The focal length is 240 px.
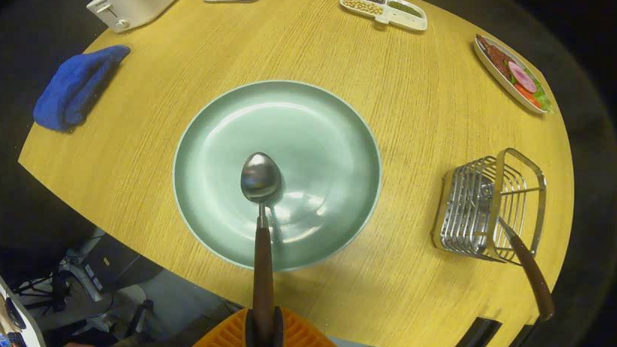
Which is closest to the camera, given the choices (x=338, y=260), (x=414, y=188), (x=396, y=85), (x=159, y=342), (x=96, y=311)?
(x=338, y=260)

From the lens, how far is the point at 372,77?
29.7 centimetres

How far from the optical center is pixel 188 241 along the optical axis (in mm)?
237

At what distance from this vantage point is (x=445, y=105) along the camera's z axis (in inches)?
11.25

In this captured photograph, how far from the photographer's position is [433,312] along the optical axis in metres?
0.211

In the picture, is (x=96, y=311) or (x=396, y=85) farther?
(x=96, y=311)

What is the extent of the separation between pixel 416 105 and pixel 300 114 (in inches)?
5.93

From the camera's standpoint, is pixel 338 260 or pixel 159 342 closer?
pixel 338 260

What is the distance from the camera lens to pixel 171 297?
3.029ft

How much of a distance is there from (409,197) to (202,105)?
0.906ft

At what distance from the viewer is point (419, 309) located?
21.3 centimetres

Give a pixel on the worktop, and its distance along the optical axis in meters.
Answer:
[418, 101], 0.286 meters

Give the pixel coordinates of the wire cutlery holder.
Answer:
[484,206]

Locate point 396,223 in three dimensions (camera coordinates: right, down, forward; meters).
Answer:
(0.093, 0.055, 0.241)

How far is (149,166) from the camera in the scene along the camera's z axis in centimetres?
26.3

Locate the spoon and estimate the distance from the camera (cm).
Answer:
[261, 179], 20.6 cm

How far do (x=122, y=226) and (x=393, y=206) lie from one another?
32.8cm

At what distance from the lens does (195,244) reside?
0.773 ft

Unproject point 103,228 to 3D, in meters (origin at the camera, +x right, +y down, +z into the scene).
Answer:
(-0.276, 0.074, 0.240)

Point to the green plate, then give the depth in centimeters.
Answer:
(223,161), 25.5 centimeters

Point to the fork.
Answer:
[530,277]

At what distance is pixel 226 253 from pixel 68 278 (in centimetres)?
155.7
